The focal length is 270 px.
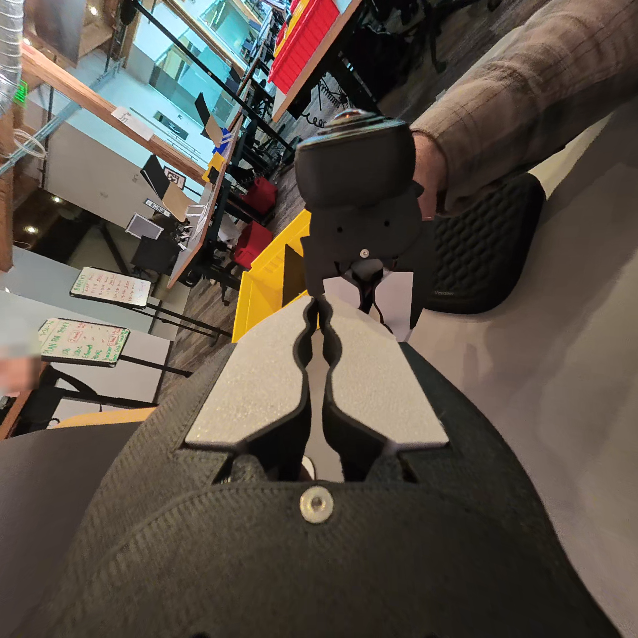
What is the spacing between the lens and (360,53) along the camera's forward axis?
2029 mm

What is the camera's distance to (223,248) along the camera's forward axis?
12.502ft

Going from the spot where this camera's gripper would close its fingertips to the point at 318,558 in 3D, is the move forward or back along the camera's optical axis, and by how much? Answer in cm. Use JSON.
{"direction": "back", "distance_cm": 10.0}

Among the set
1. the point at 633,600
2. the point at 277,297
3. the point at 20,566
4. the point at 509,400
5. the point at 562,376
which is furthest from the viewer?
the point at 277,297

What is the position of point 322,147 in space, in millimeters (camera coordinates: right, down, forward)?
(1, -58, 90)

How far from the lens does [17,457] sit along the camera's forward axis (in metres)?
0.369

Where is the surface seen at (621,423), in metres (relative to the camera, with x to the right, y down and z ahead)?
(0.229, 0.079, 0.202)

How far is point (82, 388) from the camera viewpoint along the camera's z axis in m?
1.580

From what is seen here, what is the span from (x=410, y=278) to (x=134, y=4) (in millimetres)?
3914

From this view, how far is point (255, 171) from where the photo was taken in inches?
161.00

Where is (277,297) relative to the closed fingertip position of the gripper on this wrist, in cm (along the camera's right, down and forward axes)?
(-10.7, -4.6, 54.8)

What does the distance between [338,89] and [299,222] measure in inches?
142.76

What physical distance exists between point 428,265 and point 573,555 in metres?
0.239

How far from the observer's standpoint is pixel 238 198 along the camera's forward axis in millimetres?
3226

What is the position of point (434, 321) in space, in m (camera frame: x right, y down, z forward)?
(0.150, 0.003, 0.347)

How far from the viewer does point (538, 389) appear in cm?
24.6

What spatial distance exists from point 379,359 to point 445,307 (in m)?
0.281

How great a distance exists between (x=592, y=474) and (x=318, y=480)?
0.306 meters

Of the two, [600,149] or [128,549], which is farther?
[600,149]

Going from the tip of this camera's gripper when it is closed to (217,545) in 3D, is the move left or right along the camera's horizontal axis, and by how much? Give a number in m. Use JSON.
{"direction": "left", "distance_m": 0.017}

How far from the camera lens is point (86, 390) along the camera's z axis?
1589 millimetres

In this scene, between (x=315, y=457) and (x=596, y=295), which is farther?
(x=315, y=457)

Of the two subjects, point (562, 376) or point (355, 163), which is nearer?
point (355, 163)

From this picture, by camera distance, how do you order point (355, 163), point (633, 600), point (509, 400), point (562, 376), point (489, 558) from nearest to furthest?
point (489, 558)
point (355, 163)
point (633, 600)
point (562, 376)
point (509, 400)

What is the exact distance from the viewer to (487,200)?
0.329 m

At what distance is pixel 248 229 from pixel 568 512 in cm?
310.8

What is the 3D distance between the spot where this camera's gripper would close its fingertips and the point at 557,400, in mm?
241
